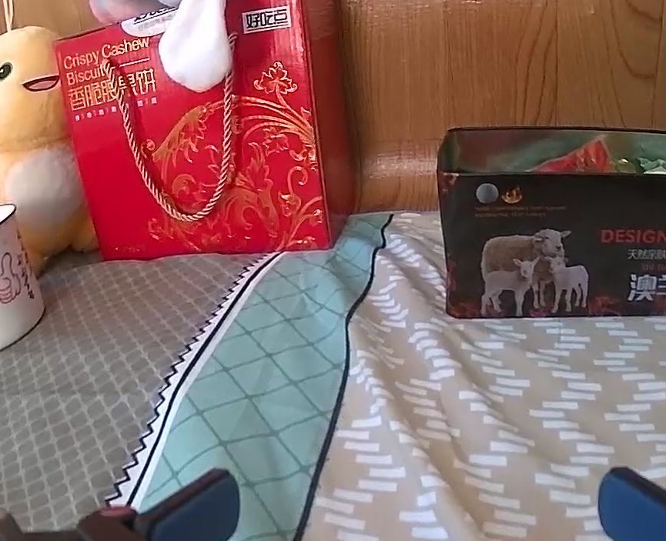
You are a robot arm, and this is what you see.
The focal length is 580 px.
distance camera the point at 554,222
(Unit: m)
Roughly 0.279 m from the viewpoint.
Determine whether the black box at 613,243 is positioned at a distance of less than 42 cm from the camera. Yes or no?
yes
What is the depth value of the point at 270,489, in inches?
That's 8.5 in.
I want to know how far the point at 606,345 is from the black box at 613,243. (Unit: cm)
They're about 5.4 cm apart.
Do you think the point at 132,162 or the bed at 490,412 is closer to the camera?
I'd say the bed at 490,412.
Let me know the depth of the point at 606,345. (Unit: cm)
Its depth is about 27.1 cm.
